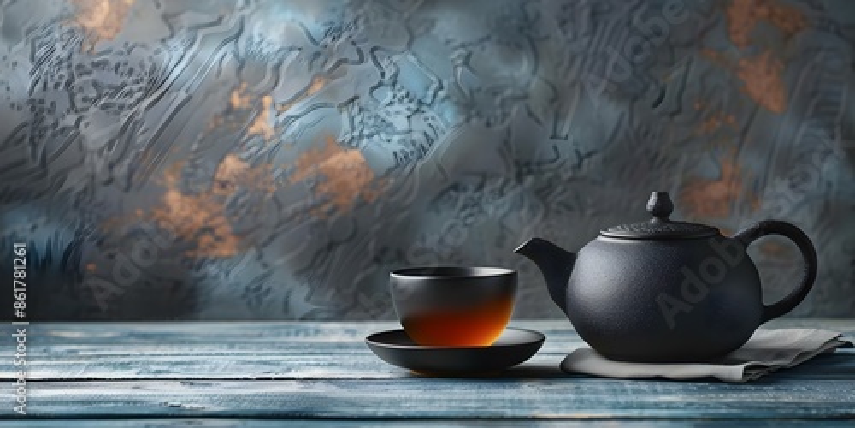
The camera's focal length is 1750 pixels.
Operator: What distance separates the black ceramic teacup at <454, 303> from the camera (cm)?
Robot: About 123 centimetres
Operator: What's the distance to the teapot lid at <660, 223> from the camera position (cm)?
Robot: About 123 centimetres
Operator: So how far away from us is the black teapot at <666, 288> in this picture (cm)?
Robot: About 119 centimetres
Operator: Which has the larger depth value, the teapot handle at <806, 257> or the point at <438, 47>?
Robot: The point at <438, 47>
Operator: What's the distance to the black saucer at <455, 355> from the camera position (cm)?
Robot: About 121 centimetres
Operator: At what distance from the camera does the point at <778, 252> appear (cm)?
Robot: About 161 centimetres
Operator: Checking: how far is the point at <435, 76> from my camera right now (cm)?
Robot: About 161 centimetres
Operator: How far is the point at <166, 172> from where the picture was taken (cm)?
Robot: About 163 centimetres
